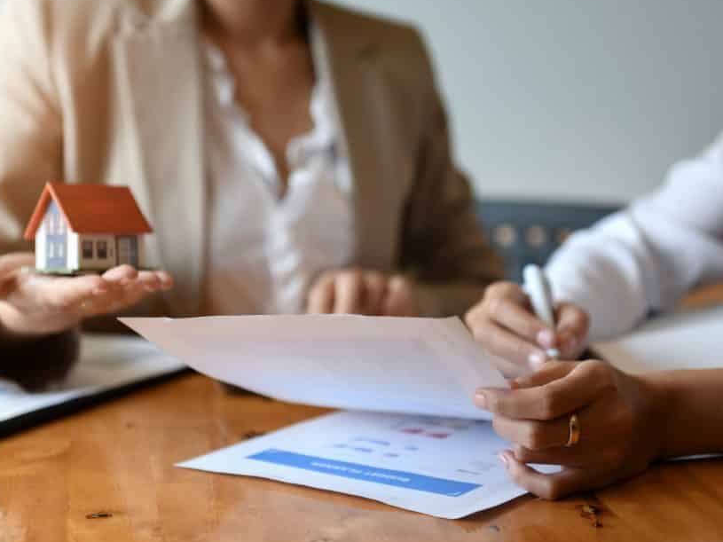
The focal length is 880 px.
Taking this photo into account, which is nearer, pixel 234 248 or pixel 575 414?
pixel 575 414

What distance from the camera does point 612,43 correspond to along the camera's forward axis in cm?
213

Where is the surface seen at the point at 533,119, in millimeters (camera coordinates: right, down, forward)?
(424, -374, 2156)

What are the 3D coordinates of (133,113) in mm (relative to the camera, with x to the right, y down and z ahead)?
(-260, -180, 996)

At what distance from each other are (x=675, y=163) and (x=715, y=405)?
171 centimetres

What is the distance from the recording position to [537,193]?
7.07 feet

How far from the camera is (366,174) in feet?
4.04

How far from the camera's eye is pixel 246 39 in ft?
4.08

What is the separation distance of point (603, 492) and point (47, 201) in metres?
0.37

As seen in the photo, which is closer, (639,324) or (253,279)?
(639,324)

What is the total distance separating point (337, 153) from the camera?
1213 mm

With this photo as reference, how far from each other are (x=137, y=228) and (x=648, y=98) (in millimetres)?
1833

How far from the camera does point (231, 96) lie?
44.8 inches

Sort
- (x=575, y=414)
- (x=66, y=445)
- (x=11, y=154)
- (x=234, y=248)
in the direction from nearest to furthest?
(x=575, y=414) < (x=66, y=445) < (x=11, y=154) < (x=234, y=248)

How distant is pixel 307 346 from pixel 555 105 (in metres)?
1.77

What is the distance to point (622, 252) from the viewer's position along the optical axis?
1.02 m

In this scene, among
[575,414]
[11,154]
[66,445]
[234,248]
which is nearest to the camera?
[575,414]

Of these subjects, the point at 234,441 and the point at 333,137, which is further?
the point at 333,137

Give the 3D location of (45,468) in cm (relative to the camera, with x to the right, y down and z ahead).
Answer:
(-19, 12, 53)

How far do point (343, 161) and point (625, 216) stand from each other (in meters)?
0.38

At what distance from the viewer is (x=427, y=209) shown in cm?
139

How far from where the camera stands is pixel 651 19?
212 cm

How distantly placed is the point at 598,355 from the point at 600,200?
1.50m
